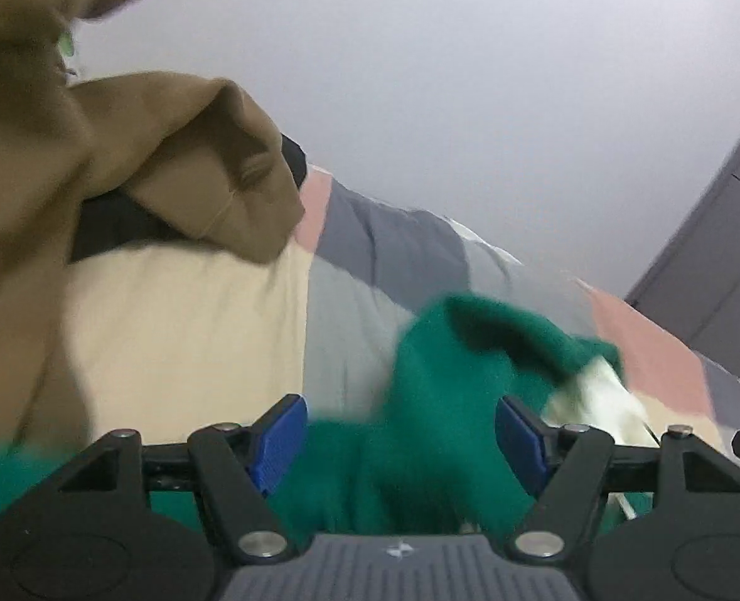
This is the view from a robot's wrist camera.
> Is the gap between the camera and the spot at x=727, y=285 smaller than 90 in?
Yes.
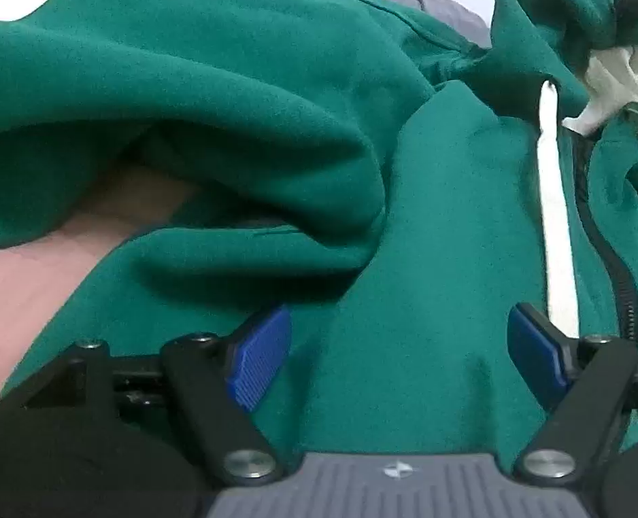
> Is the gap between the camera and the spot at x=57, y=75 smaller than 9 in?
Yes.
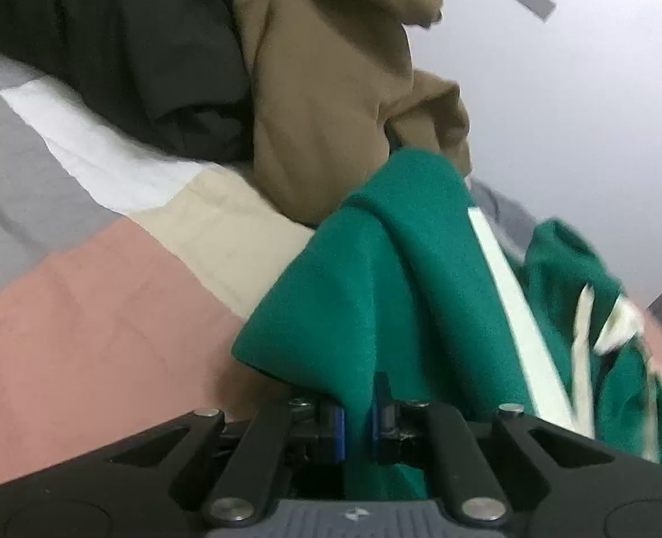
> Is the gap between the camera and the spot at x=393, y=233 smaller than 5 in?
No.
